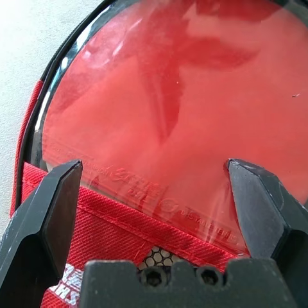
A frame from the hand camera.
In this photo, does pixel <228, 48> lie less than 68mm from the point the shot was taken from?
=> no
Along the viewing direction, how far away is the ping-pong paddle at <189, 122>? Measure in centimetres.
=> 13.6cm
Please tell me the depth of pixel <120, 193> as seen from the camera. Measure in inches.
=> 5.1in
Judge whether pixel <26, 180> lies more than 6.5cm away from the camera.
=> yes
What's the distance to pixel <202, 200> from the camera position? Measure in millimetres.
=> 125mm
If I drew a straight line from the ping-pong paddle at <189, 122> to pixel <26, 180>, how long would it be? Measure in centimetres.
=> 9.1cm
